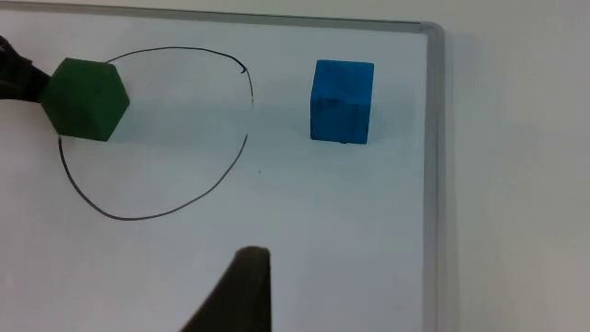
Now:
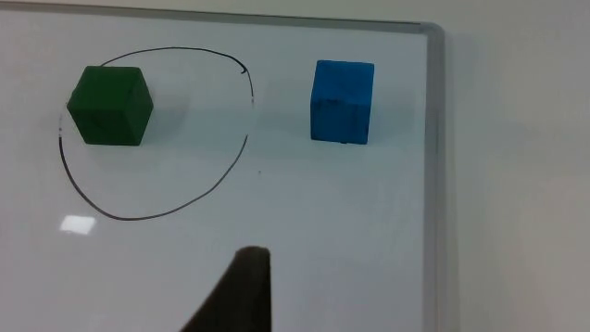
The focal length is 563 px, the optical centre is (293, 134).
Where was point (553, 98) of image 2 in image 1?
[553, 98]
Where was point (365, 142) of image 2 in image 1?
[365, 142]
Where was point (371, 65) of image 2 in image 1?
[371, 64]
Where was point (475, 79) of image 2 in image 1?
[475, 78]
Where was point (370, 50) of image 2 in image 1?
[369, 50]
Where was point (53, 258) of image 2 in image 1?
[52, 258]
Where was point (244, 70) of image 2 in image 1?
[243, 70]
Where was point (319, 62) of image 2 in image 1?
[318, 62]
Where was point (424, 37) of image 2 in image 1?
[424, 36]
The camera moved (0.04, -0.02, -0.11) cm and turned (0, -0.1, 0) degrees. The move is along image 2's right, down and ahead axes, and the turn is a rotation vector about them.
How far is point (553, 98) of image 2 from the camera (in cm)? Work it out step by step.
Same point in image 1: (553, 98)
Lens distortion: small
Corrected for the turn = (553, 98) rotated by (0, 0.1, 0) degrees = (554, 98)
Disparity in x = 554 - 553 = 1 px, too small to triangulate
Estimated depth ≈ 50.3 cm
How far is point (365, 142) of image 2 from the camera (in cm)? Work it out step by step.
Same point in image 1: (365, 142)
Lens distortion: small
Corrected for the turn = (365, 142) rotated by (0, 0.1, 0) degrees = (366, 142)
Disparity in x = 366 - 365 = 1 px, too small to triangulate
Estimated depth ≈ 47.5 cm
